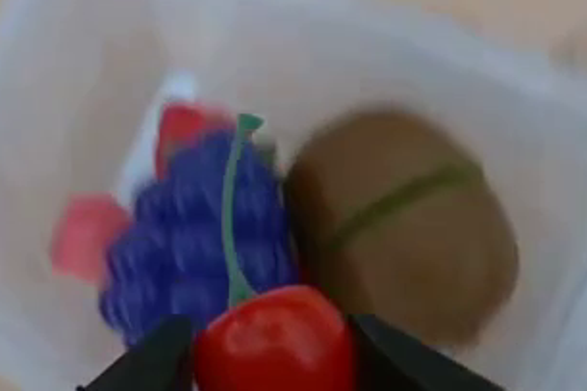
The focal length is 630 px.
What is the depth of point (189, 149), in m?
0.157
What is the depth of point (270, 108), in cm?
20.5
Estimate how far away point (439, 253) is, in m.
0.142
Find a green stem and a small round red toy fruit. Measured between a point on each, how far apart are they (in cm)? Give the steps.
Green stem: pixel (451, 174), depth ≈ 14.6 cm
Small round red toy fruit: pixel (272, 351), depth ≈ 9.0 cm
Difference in the image plane ≈ 5.7 cm
Depth difference = 14.6 − 9.0 = 5.6 cm
Total distance = √(difference in the image plane² + depth difference²) = √(5.7² + 5.6²) = 8.0 cm
